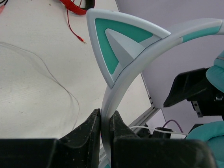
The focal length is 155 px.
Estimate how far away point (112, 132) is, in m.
0.09
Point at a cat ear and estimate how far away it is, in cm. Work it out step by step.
Position in the image: (115, 39)
Opposite edges: (93, 8), (137, 56)
Size in pixels = sqrt((137 - 93)^2 + (56 - 8)^2) = 65 px
Physical size ≈ 4.1 cm
Distance = focal length * physical size / size in pixels = 155 * 4.1 / 65 = 9.8 cm
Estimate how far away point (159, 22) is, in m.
0.73
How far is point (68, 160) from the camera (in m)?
0.05
